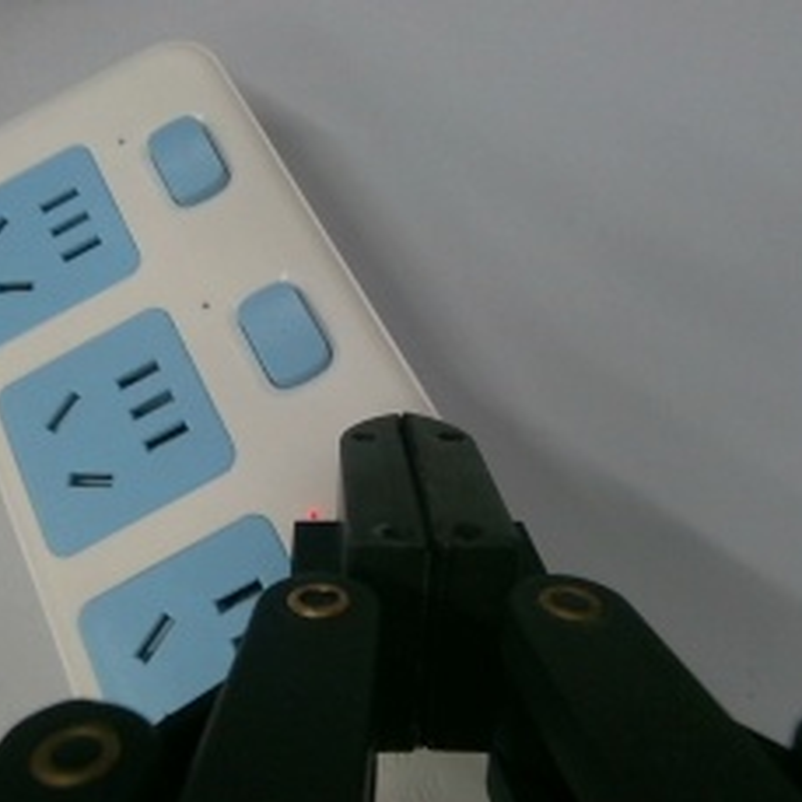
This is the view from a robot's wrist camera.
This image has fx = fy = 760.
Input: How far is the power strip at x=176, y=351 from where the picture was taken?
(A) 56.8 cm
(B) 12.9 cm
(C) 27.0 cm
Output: B
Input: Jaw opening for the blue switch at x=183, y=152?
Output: 1.2 cm.
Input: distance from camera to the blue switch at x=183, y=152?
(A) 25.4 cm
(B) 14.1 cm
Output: B
